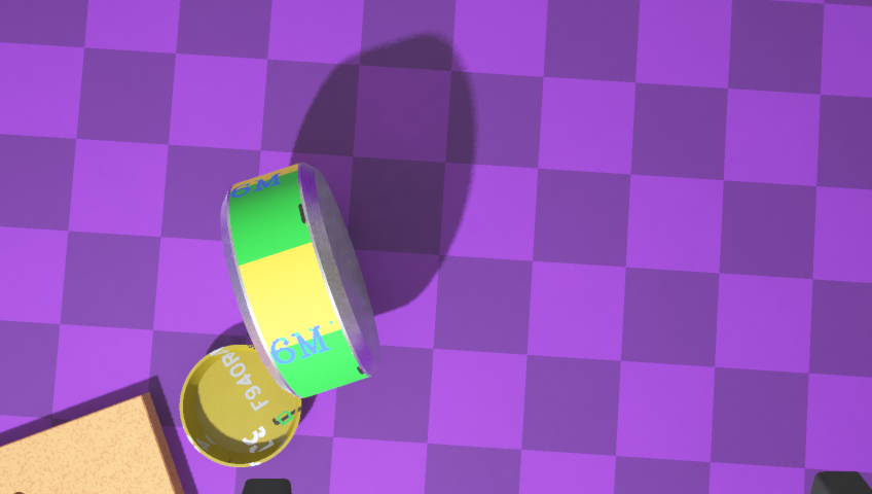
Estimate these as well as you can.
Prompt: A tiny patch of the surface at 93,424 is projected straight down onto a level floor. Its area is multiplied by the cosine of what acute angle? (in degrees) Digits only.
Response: 0

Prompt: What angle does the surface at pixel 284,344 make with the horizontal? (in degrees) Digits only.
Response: 29

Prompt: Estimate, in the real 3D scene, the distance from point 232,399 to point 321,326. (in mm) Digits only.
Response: 99

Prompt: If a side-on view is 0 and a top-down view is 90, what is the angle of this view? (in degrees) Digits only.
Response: 87

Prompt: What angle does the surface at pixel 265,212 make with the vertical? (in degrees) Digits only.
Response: 55

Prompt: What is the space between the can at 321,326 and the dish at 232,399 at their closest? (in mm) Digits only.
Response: 8

